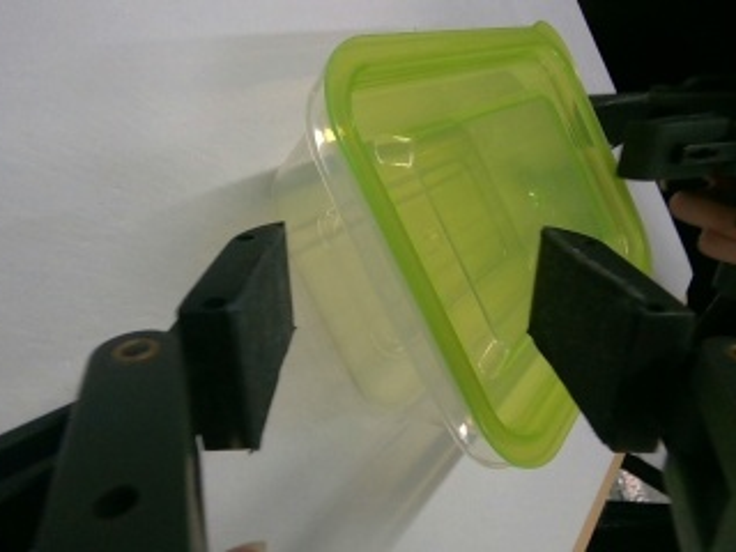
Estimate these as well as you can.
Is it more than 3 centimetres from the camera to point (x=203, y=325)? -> Yes.
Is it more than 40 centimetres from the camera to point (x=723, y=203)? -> No.
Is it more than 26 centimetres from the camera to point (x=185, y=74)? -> No.
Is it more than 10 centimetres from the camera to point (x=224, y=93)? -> Yes.
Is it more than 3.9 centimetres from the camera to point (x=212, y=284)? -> Yes.
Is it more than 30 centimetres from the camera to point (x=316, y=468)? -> No.
